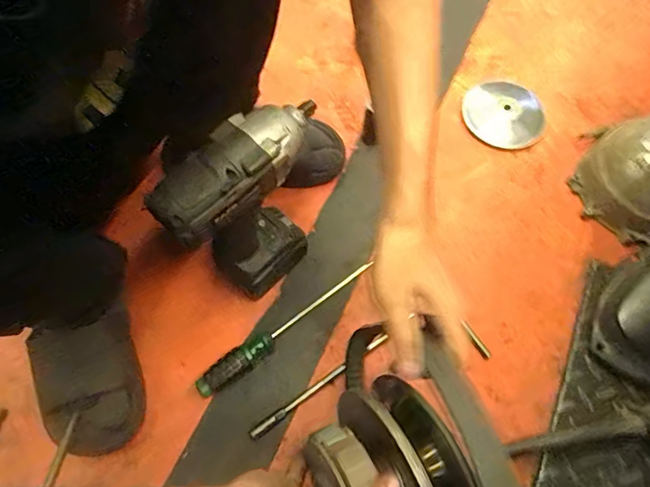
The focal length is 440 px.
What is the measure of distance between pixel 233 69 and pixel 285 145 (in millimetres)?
117

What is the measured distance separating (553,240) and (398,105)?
1.401 ft

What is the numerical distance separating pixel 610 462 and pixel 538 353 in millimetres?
142

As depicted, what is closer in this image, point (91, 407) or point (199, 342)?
point (91, 407)

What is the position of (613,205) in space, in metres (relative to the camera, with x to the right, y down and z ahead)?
(0.407, -0.054, 0.623)

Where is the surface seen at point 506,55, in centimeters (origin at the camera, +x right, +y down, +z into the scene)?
(31.5, -32.6, 76.4)

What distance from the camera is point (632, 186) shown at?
0.60 metres

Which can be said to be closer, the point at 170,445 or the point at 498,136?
the point at 170,445

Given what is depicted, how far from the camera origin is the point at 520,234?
0.66 metres

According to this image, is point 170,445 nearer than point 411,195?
No

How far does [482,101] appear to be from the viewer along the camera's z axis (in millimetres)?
728

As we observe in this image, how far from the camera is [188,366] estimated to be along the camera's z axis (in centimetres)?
55.8

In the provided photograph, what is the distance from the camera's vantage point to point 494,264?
638 mm

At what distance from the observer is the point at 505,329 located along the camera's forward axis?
0.59 meters

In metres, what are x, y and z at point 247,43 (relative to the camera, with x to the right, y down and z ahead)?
(-0.078, -0.202, 0.444)

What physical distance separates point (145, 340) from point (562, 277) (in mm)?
573

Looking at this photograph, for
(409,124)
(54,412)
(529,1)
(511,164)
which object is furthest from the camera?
(529,1)

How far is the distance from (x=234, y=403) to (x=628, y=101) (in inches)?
30.86

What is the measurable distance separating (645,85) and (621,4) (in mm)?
206

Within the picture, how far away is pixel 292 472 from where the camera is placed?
375 mm

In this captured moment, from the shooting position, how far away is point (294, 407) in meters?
0.54

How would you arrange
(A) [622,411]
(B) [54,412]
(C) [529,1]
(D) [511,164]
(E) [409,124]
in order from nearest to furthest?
(E) [409,124] → (B) [54,412] → (A) [622,411] → (D) [511,164] → (C) [529,1]

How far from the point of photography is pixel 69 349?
0.51m
